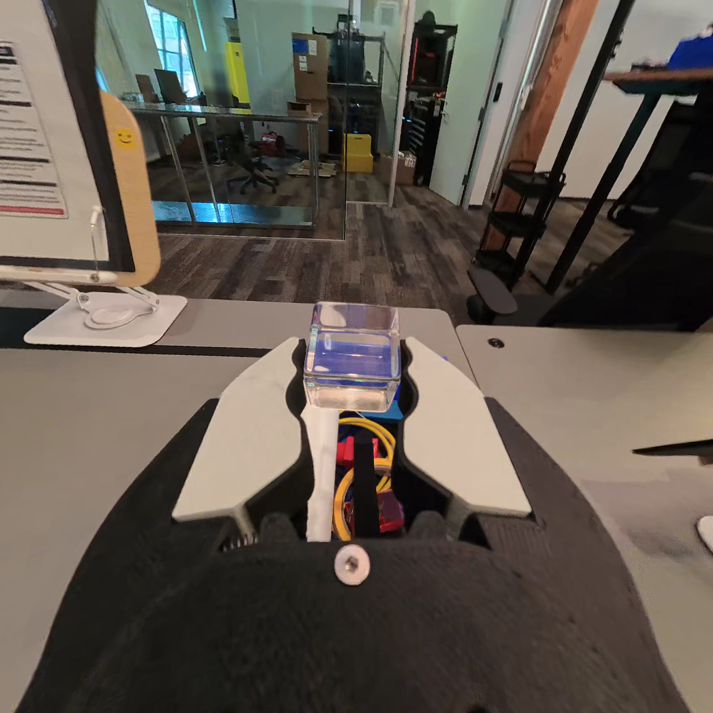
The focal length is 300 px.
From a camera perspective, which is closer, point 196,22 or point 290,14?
point 290,14

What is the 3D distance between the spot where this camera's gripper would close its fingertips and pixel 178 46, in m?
7.629

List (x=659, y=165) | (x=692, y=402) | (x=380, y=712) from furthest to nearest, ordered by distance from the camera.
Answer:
(x=659, y=165) > (x=692, y=402) > (x=380, y=712)

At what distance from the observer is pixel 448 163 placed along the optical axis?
12.918 ft

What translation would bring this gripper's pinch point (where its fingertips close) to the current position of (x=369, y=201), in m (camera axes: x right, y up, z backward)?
(0.171, 1.984, -3.696)

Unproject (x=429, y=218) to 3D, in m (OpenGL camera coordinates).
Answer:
(0.843, 1.582, -3.439)

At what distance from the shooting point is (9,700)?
0.735 feet

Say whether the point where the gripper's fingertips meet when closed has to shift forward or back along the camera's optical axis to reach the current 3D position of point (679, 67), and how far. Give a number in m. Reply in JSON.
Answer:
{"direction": "forward", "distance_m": 1.205}

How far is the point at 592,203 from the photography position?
183.2cm

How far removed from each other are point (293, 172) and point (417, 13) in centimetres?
268.1

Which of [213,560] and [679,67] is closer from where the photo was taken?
[213,560]

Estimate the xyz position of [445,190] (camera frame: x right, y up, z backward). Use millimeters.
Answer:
(1218, 2271, -4097)

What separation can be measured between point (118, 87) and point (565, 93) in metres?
5.796

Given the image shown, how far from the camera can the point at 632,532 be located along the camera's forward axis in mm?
364

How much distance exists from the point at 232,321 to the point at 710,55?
217.3cm

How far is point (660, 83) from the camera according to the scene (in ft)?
4.589

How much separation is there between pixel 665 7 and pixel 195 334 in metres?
5.618

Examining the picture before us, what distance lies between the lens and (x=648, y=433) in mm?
477

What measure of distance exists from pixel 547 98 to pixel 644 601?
2.872 metres

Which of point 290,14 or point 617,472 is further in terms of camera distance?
point 290,14

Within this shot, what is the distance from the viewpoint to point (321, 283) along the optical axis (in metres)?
2.187

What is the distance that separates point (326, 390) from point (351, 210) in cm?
387.9

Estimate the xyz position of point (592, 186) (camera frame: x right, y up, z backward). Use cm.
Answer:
(328.3, 236.2, -416.8)

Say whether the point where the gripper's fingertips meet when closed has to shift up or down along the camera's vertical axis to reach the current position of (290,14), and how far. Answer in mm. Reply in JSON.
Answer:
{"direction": "up", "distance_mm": 5044}

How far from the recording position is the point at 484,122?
326.3cm

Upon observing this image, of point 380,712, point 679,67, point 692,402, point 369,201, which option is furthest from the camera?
point 369,201

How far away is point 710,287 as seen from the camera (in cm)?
69.4
